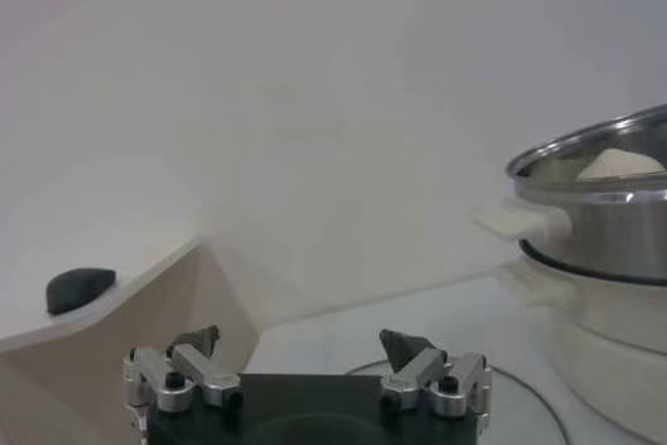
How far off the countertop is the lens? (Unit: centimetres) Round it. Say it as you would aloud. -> thirty-two centimetres
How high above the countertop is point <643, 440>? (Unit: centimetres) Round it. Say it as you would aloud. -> zero centimetres
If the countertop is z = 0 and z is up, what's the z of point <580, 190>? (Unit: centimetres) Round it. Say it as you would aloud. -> twenty-two centimetres
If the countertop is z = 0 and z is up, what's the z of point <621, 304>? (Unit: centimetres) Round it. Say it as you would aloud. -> thirteen centimetres
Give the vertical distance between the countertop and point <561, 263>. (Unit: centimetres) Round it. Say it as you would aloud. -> fifteen centimetres
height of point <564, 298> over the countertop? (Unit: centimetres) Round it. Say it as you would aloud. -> thirteen centimetres
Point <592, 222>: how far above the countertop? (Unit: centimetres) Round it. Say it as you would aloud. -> nineteen centimetres
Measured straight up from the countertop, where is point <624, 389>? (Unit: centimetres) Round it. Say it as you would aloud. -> five centimetres
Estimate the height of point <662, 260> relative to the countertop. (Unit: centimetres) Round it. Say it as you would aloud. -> seventeen centimetres
